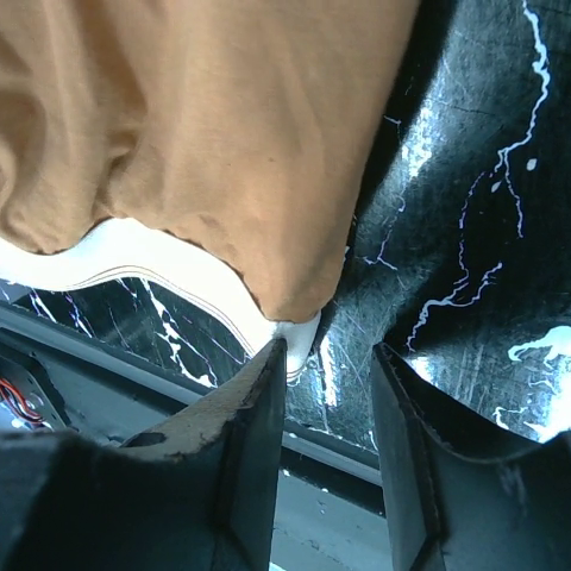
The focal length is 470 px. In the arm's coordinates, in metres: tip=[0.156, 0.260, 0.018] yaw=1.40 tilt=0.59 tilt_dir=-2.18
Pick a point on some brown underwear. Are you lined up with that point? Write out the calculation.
Brown underwear: at (215, 121)
Where the gripper would land: (340, 334)
Gap right in the image ~ -0.028 m
Gap up in the image ~ 0.069 m
Image right, in the arm's axes = (cos(yaw), sin(yaw)) = (cos(1.40), sin(1.40)) = (0.170, 0.985)
Image up, in the arm's axes = (-sin(yaw), cos(yaw)) = (-0.985, 0.170)
Move = gap right * image right + gap up * image up = -0.028 * (0.170, 0.985) + 0.069 * (-0.985, 0.170) = (-0.073, -0.016) m
Target = tip + move = (0.156, 0.260) + (-0.073, -0.016) = (0.083, 0.244) m
Length of the move = sqrt((-0.073)**2 + (-0.016)**2) = 0.075 m
Lined up (within 0.02 m)? 0.075 >= 0.02, so no
